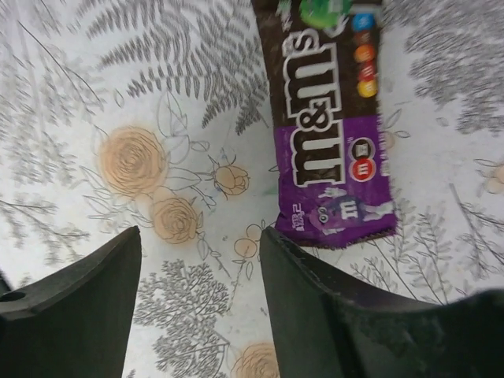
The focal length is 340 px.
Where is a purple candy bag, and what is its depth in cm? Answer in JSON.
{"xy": [320, 33], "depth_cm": 15.4}
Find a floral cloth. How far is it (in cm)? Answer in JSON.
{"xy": [79, 109], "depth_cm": 19.3}
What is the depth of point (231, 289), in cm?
19.5
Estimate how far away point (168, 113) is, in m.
0.187
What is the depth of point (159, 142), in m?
0.189
